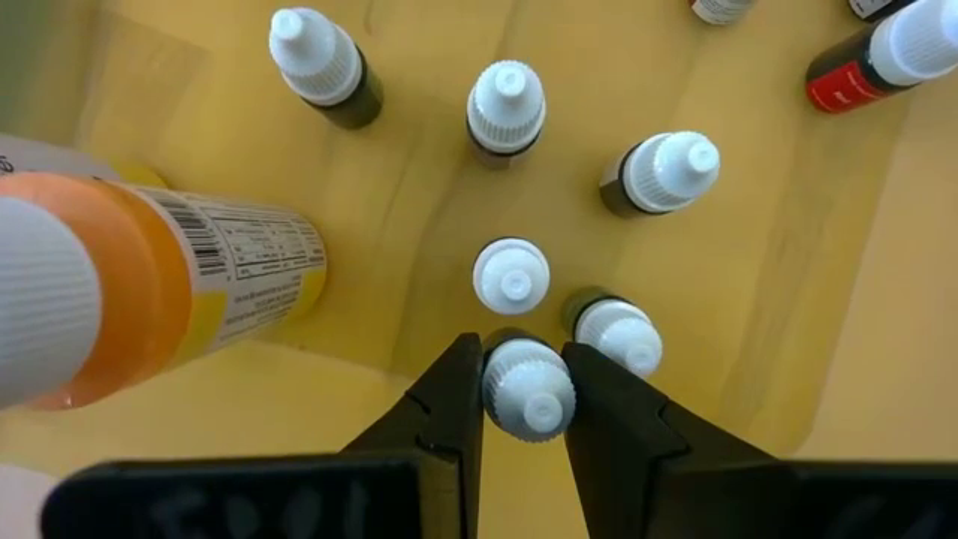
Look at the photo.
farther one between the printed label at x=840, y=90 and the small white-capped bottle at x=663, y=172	The printed label.
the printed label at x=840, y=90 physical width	0.6 in.
